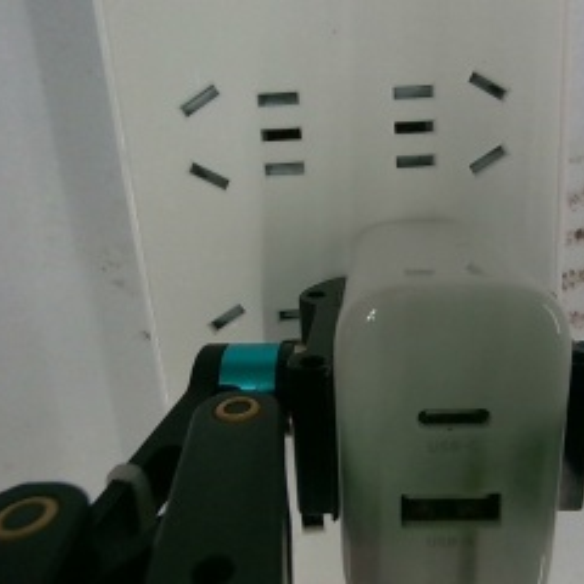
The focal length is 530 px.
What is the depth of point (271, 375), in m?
0.08
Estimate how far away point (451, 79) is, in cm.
10.0
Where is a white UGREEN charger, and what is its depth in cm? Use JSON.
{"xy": [451, 334], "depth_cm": 6.5}
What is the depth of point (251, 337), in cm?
11.0
